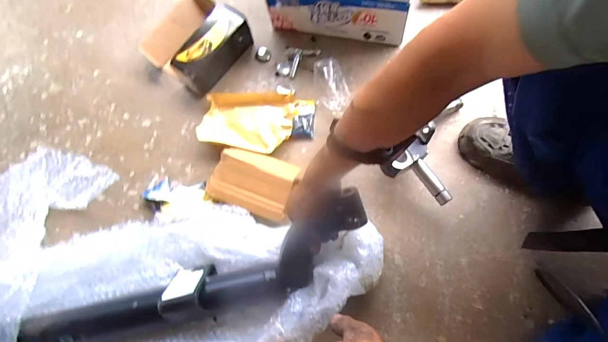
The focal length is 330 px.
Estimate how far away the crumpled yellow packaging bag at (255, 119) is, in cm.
67.8
